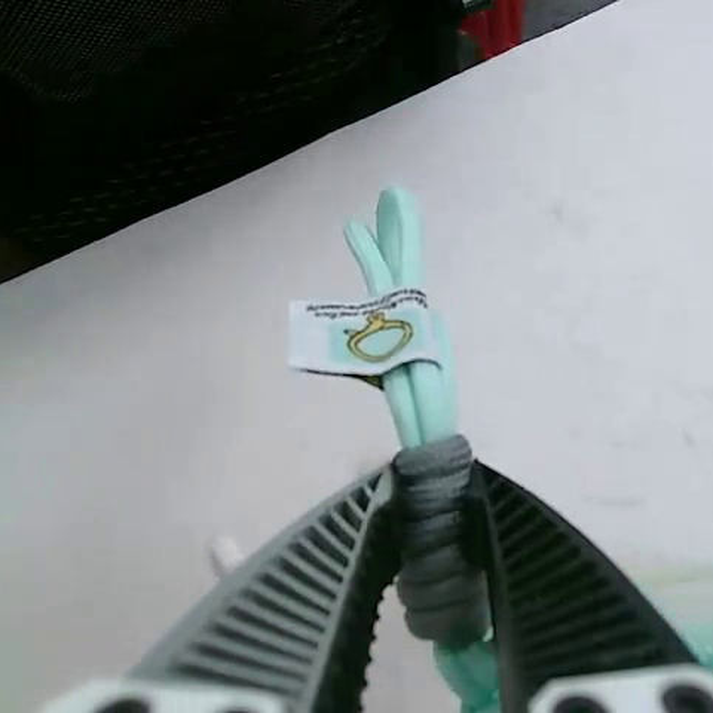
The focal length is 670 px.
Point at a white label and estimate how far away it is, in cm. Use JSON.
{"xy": [369, 337], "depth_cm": 13.8}
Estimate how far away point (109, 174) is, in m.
0.458
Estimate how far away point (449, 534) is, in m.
0.132
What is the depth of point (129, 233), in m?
0.388
